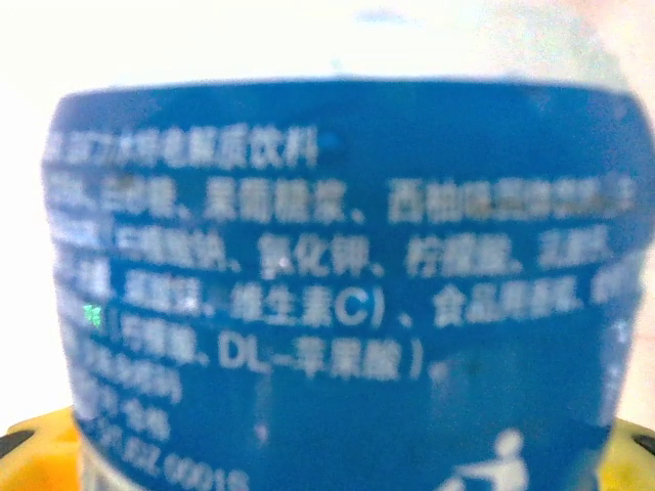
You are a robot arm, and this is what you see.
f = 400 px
Looking at this photo, what's the depth of the spot at (39, 441), in cm? Round it. Number only.
6

please estimate depth for the spot at (636, 471)
I need it in cm. Round it. Number only.
6

Between the spot at (39, 441) and the spot at (636, 471), how far is it, in cm? Round it. Number only.
9

